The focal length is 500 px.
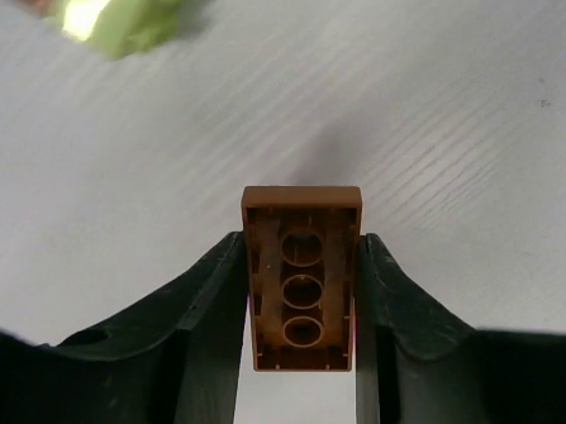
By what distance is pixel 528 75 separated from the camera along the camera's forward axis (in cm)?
14.9

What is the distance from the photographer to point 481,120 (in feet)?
0.516

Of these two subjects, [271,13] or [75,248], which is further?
[75,248]

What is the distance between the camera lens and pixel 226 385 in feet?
0.385

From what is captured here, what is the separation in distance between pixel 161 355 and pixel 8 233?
0.150 meters

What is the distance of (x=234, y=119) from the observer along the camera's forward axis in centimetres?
16.4

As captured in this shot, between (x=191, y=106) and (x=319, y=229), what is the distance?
2.52 inches

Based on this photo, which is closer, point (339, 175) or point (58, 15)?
point (58, 15)

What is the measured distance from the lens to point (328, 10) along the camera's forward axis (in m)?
0.145

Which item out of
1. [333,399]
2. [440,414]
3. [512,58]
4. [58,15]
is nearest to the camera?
[440,414]

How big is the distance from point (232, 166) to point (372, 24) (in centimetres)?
6.6

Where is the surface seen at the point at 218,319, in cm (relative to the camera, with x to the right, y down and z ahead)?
(-1.3, 2.3, 10.7)

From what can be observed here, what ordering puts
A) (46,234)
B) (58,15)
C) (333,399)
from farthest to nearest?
(333,399) → (46,234) → (58,15)

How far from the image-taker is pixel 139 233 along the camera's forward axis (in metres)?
0.188

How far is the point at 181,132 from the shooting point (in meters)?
0.168

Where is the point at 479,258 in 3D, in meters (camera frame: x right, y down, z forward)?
(0.074, 0.017, 0.182)

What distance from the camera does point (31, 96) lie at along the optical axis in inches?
6.54

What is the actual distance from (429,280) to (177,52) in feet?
0.400

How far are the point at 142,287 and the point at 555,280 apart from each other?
0.525ft

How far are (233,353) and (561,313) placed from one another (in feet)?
0.455

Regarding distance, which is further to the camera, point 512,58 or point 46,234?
point 46,234

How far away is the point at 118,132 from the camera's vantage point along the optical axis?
17.0cm

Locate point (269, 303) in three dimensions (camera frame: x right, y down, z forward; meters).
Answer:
(-0.004, 0.027, 0.149)
